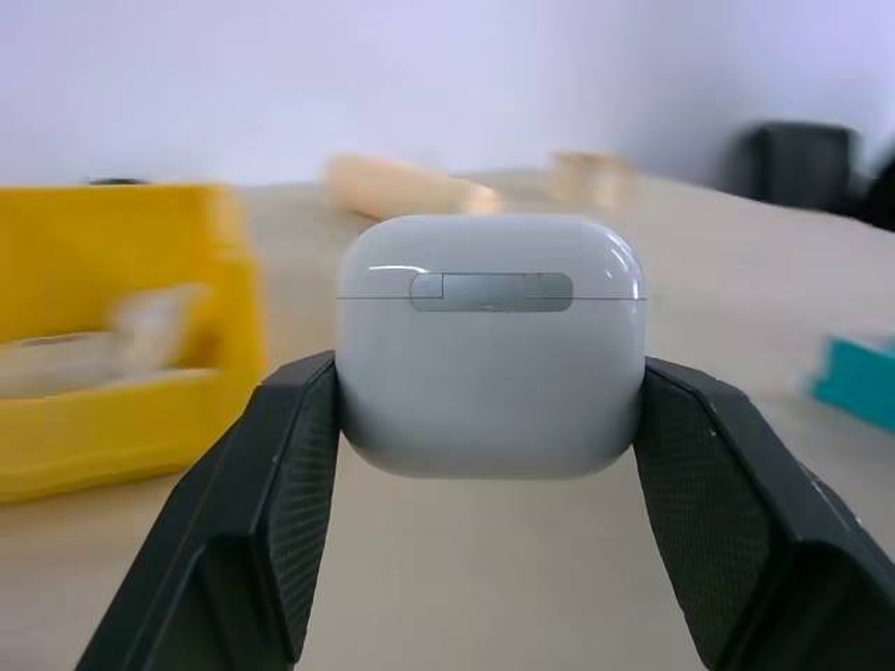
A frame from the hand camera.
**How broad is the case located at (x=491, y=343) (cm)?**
5.1cm

